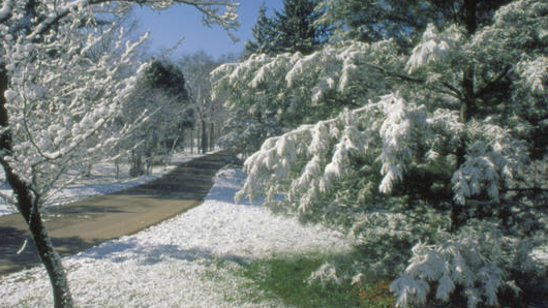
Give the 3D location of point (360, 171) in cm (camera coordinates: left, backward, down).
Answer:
(-122, -534, 24)

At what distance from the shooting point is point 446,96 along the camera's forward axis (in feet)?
22.5

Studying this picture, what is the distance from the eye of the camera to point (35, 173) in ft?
13.7

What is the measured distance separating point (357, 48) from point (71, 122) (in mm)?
4146

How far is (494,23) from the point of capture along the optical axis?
5.32m

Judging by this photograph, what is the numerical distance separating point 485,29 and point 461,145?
5.15ft

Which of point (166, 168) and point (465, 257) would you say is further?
point (166, 168)

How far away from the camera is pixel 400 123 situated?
3995mm

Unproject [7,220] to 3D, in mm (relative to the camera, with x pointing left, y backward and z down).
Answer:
(8274, -10948, 2069)

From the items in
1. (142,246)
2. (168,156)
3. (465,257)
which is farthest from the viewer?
(168,156)

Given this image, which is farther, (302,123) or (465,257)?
(302,123)

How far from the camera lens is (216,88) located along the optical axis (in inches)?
240

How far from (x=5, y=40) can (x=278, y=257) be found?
667 cm

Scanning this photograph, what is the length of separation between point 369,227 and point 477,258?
5.37 ft

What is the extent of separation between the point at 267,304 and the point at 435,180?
10.9 feet

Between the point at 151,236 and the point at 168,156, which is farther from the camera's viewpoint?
the point at 168,156

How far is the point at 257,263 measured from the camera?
8.15 metres

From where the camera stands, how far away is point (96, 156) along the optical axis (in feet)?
14.6

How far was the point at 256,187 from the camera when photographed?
4.67 metres

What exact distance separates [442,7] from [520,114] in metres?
2.26

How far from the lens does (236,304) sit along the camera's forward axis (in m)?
6.06

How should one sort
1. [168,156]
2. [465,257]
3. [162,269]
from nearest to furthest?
[465,257] < [162,269] < [168,156]

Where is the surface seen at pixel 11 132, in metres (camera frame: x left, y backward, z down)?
(3.33, -4.45, -0.27)
